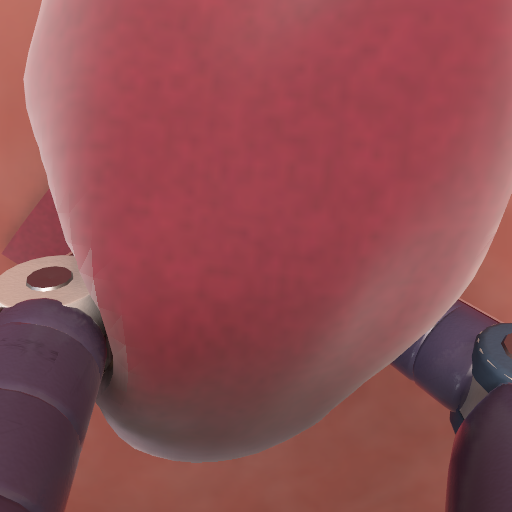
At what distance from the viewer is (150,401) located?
0.07 meters

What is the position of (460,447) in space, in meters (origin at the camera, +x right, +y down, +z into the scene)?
(0.032, 0.030, 0.070)

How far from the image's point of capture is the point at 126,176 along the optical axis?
2.56 inches

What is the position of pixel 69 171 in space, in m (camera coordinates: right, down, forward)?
(-0.028, -0.013, 0.068)

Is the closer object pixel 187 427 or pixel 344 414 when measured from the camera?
pixel 187 427

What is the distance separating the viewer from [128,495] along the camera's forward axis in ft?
0.95

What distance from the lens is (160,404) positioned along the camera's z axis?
0.07 m

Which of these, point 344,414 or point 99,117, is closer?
point 99,117

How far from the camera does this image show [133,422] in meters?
0.08

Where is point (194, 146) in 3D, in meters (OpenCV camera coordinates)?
(-0.009, -0.016, 0.065)

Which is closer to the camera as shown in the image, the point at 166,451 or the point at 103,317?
the point at 103,317

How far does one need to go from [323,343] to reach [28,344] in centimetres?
4.3

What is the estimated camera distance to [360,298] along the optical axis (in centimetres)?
6.9

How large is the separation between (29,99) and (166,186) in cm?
3.4

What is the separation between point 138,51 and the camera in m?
0.07

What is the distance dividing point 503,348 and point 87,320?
7.2 cm

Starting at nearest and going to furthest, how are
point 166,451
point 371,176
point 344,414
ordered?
1. point 371,176
2. point 166,451
3. point 344,414

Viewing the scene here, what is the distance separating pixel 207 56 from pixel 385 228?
0.04 meters

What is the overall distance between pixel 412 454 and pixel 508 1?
0.28 meters

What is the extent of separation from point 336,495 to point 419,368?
24.6cm

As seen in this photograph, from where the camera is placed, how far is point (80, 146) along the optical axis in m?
0.07

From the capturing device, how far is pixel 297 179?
0.205 feet

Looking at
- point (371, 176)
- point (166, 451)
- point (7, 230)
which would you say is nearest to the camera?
point (371, 176)
